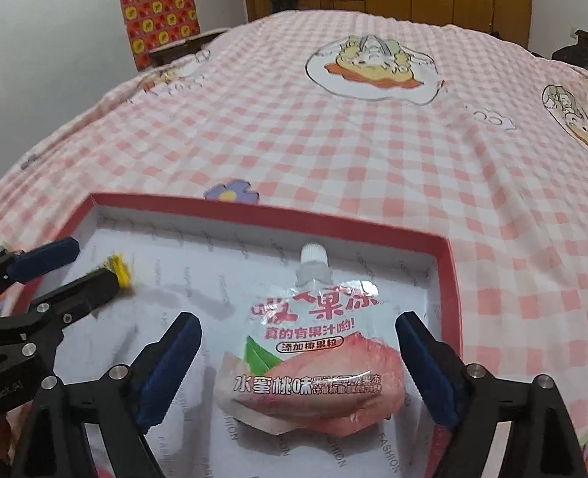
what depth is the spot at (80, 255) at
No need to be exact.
19 cm.
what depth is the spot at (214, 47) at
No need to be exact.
63 cm.
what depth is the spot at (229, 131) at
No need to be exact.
30 cm.
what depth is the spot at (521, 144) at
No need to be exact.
27 cm.
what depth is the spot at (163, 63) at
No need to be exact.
162 cm.
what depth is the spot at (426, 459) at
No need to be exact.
8 cm.
